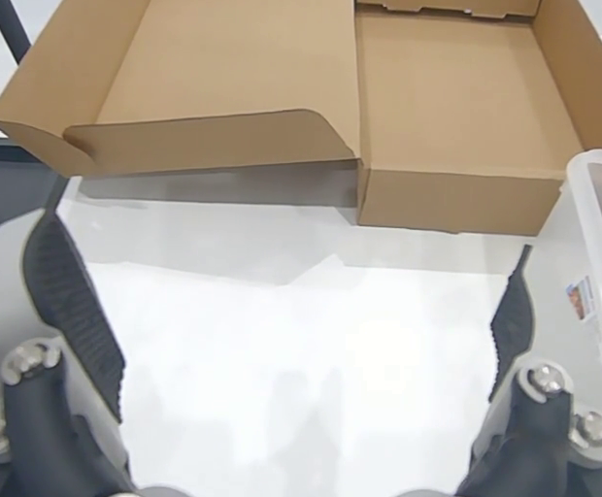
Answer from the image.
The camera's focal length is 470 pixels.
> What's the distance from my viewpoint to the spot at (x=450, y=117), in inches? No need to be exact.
about 17 inches
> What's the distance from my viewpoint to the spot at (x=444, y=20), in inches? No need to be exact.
about 20 inches
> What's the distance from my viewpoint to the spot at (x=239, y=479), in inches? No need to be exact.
about 10 inches
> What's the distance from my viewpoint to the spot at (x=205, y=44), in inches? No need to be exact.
about 16 inches
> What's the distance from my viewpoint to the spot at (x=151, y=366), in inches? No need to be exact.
about 11 inches
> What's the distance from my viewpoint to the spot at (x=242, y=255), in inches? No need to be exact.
about 13 inches
